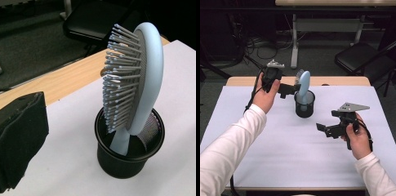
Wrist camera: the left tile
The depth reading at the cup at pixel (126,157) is 198 mm.
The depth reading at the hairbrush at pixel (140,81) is 127 mm.
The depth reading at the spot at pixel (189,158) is 292 mm.
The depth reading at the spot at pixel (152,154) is 200 mm.
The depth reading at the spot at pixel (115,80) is 139 mm.
